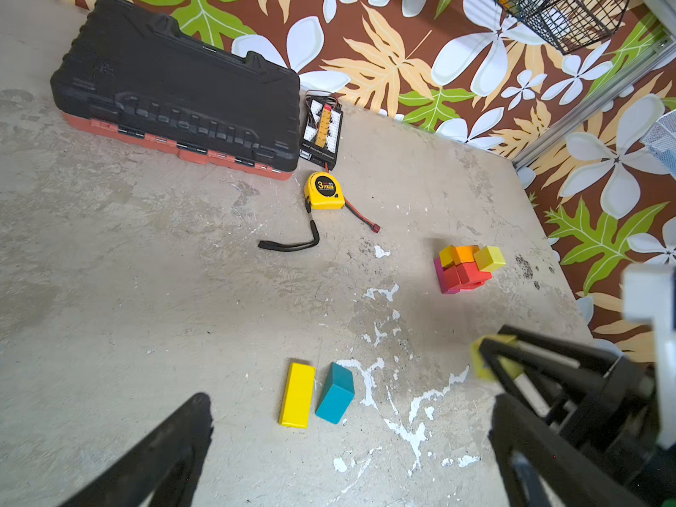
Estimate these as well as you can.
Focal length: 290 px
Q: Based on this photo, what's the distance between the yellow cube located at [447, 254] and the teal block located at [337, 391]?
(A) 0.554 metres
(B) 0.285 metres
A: (B) 0.285 metres
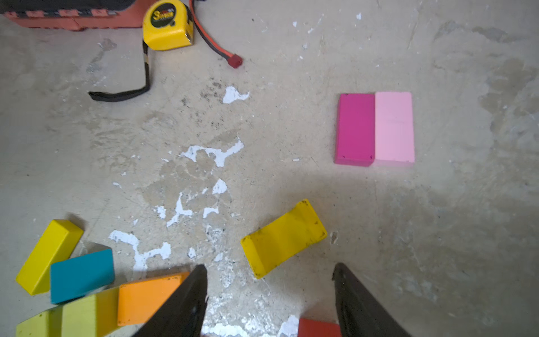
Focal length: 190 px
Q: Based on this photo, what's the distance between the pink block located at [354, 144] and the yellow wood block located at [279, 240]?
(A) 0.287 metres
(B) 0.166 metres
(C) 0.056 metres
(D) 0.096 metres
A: (D) 0.096 metres
